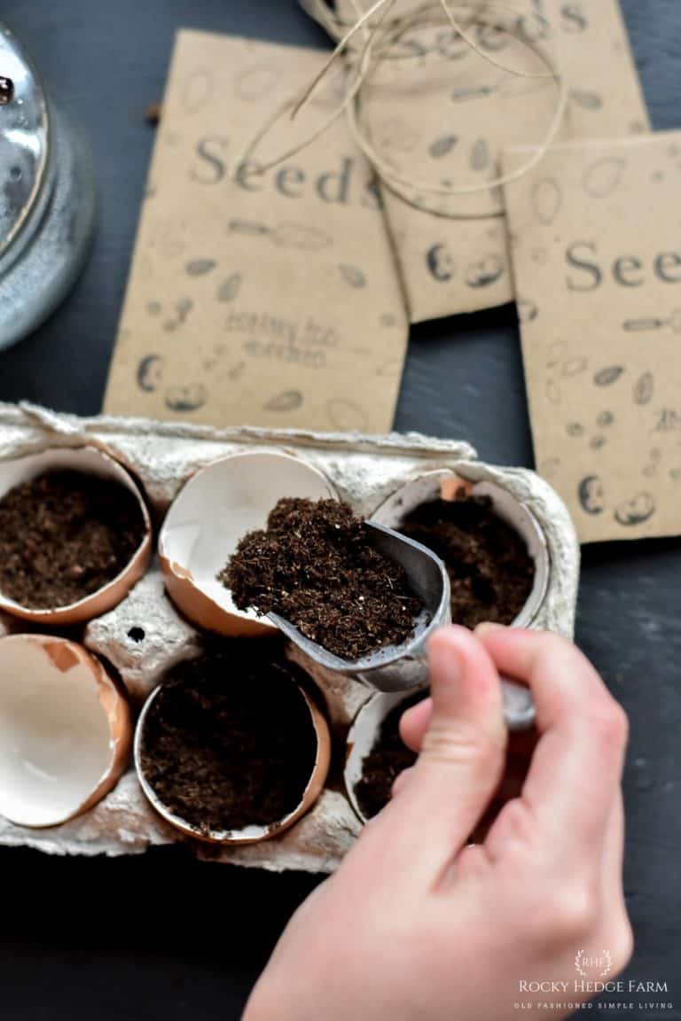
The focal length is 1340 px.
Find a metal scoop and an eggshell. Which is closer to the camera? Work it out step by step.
Metal scoop: at (412, 650), depth ~ 27.8 cm
Eggshell: at (249, 830), depth ~ 31.4 cm
Comparison: 27.8 < 31.4
Answer: metal scoop
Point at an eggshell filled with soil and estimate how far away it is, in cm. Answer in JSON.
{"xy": [233, 747], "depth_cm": 32.1}
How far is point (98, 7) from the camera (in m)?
0.387
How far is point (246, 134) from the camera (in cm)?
37.7
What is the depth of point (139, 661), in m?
0.321
